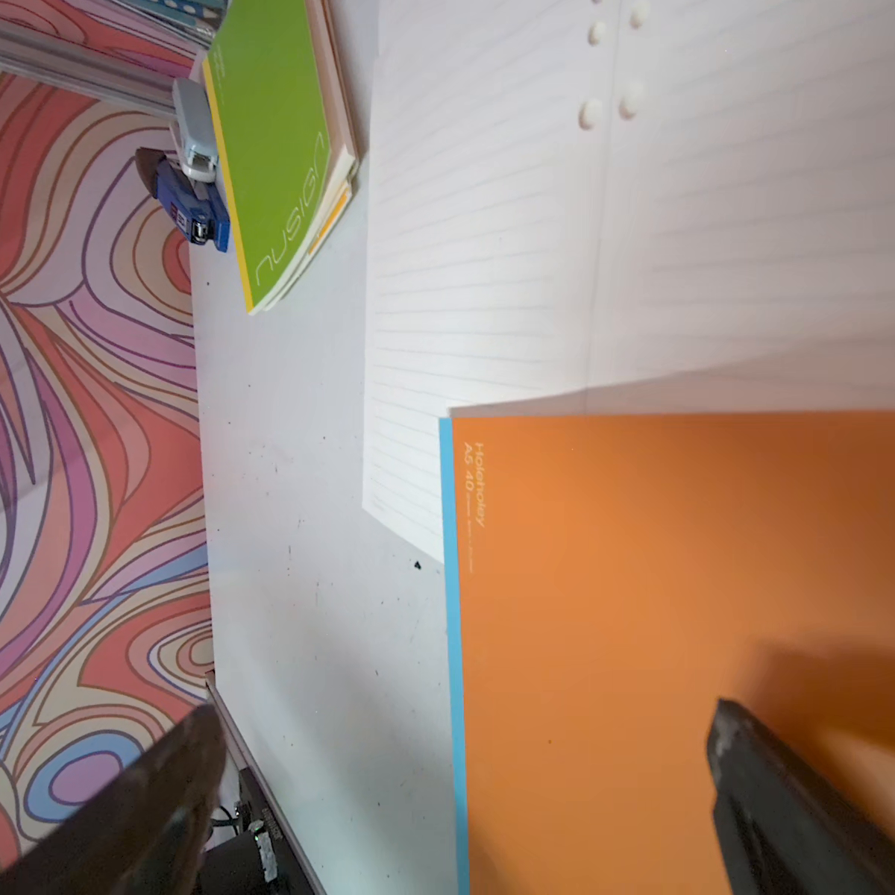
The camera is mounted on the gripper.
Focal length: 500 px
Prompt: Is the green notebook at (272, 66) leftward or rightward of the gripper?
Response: left

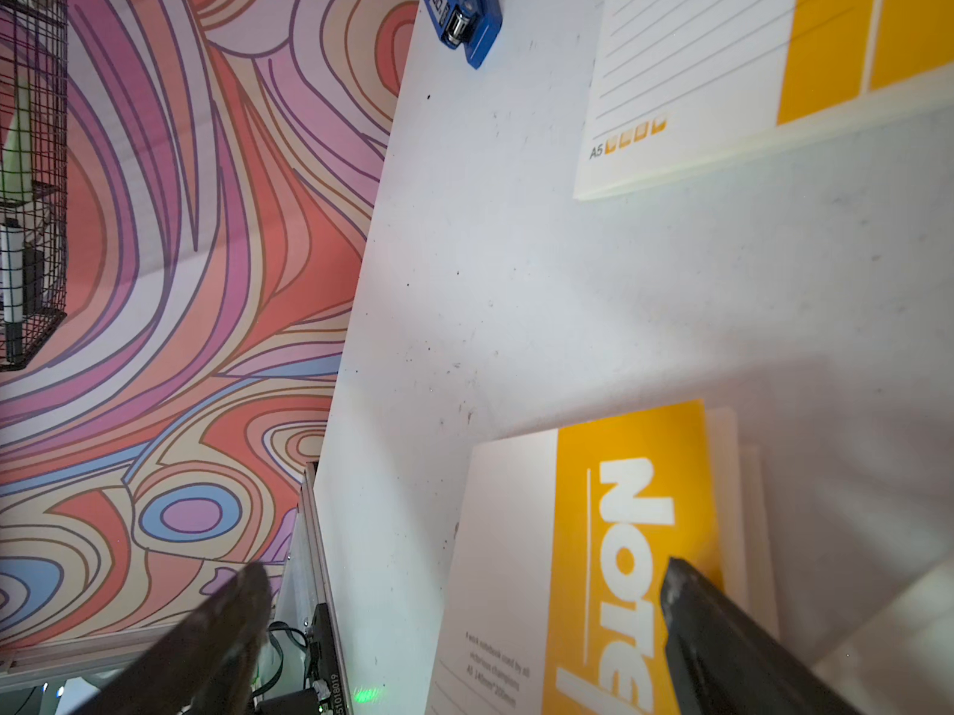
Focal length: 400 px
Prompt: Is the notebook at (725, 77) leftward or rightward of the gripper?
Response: right

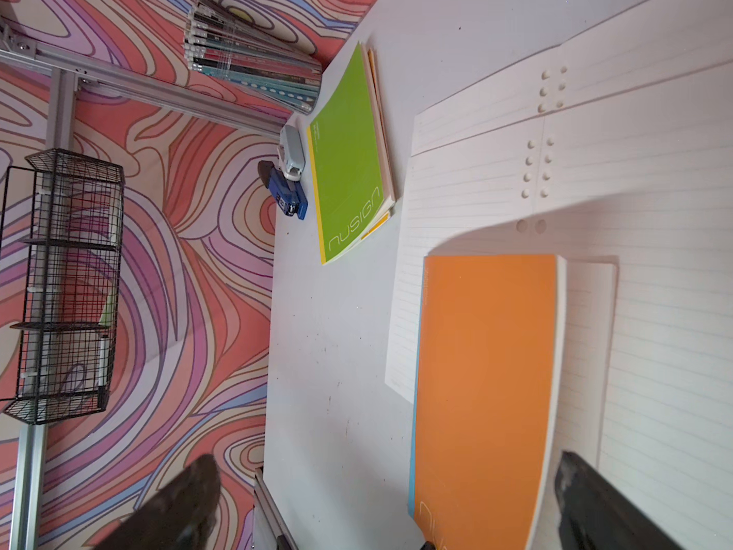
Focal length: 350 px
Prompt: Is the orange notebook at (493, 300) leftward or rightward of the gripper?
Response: right

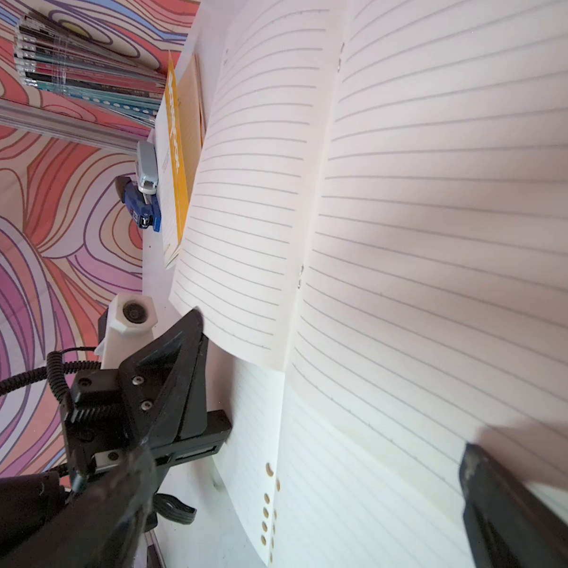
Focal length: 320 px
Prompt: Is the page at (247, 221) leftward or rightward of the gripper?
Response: left

